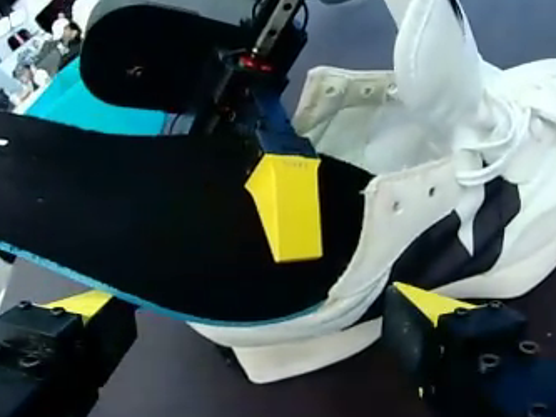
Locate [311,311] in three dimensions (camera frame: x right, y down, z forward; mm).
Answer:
(13, 39, 129)

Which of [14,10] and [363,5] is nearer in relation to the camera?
[363,5]

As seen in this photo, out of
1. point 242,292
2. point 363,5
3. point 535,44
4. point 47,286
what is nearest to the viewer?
point 242,292

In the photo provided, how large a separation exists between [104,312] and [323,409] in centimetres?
13.4

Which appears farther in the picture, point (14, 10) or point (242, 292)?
point (14, 10)

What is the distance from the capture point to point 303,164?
13.6 cm

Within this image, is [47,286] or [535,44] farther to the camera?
[47,286]

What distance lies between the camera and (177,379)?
0.733 ft

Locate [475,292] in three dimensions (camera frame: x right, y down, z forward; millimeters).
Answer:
(99, 46, 155)

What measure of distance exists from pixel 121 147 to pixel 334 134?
0.099 m

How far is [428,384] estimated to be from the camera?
7.6cm

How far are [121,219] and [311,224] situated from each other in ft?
0.229

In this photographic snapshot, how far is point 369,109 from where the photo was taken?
0.523 feet

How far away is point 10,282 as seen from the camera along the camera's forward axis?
0.441 meters

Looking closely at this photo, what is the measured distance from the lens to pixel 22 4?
4560 mm

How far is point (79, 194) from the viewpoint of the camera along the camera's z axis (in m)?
0.105

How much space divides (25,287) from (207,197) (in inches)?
17.85

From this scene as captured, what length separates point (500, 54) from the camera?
0.837 feet

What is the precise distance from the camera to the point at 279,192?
0.130m

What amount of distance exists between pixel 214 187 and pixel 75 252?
0.188ft

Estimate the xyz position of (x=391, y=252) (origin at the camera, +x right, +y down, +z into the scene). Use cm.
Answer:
(4.3, 1.8, 12.9)

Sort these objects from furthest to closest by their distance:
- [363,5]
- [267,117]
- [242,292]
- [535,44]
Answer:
[363,5], [535,44], [267,117], [242,292]

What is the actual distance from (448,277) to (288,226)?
8.0 centimetres
